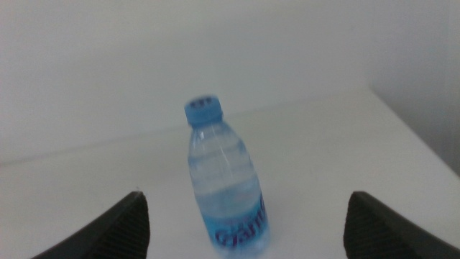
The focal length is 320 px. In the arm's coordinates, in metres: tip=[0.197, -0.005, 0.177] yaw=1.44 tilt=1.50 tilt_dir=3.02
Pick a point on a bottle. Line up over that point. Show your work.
Bottle: pixel (226, 183)
Going straight down, the gripper lands: below the picture
Offset right in the picture ≈ -0.029 m
Offset up in the picture ≈ 0.152 m
Picture right, in the arm's axes = (cos(yaw), sin(yaw)) = (cos(1.44), sin(1.44)) = (0.130, 0.991)
Picture up, in the arm's axes = (-sin(yaw), cos(yaw)) = (-0.991, 0.130)
Move = offset right * picture right + offset up * picture up = -0.029 * (0.130, 0.991) + 0.152 * (-0.991, 0.130) = (-0.154, -0.009) m
New position = tip + move = (0.197, -0.005) + (-0.154, -0.009) = (0.043, -0.014) m
Distance to move = sqrt((-0.154)^2 + (-0.009)^2) = 0.154 m
Lined up before the move (within 0.02 m)? 0.154 >= 0.02, so no
